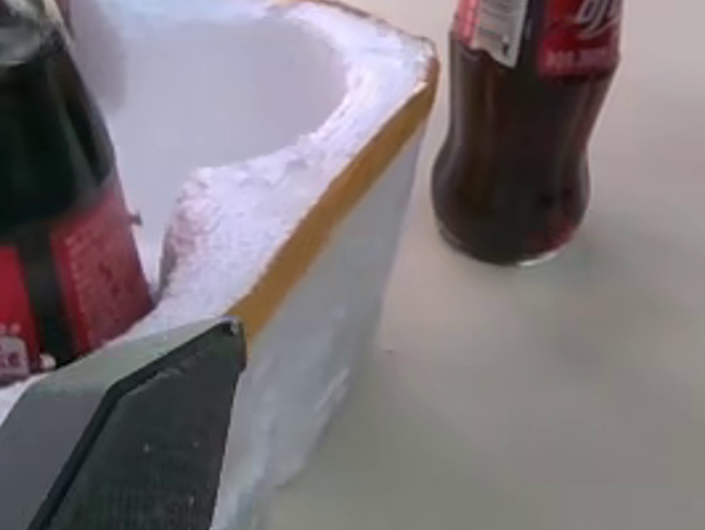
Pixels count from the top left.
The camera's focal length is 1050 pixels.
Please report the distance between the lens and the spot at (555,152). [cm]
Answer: 33.6 centimetres
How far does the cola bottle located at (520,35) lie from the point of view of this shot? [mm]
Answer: 310 millimetres
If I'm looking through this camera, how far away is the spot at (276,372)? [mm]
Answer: 227 millimetres
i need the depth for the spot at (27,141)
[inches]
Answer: 6.8 inches
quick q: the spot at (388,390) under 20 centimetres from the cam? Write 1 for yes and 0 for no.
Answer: 0
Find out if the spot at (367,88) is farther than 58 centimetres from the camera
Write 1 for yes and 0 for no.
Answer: 0
